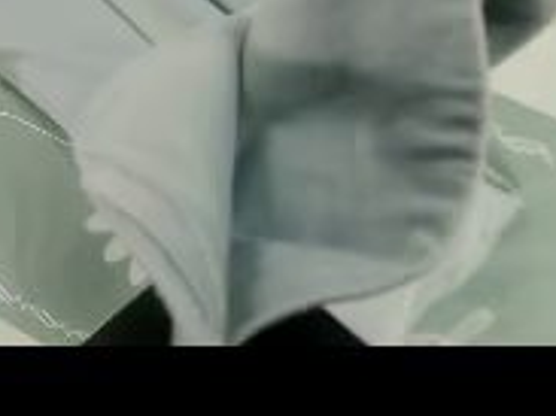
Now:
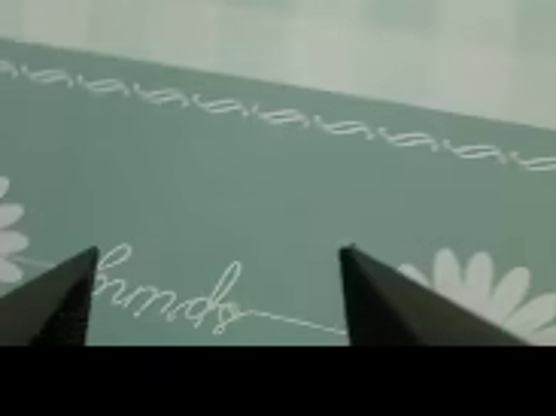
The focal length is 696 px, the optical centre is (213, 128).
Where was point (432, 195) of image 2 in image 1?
out of view
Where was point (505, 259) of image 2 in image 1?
out of view
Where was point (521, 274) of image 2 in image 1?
out of view
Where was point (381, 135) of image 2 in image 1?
out of view
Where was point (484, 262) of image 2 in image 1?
out of view
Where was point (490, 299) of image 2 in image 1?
out of view
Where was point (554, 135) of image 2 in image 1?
out of view
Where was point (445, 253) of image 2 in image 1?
out of view
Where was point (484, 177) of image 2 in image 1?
out of view
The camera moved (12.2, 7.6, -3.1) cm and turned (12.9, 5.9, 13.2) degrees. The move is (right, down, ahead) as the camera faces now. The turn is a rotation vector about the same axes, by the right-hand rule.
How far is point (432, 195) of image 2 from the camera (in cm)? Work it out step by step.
In image 1: out of view, so can't triangulate
Depth by eye ≈ 39.0 cm
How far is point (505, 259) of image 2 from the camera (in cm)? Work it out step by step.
In image 1: out of view, so can't triangulate
Depth by eye ≈ 38.4 cm
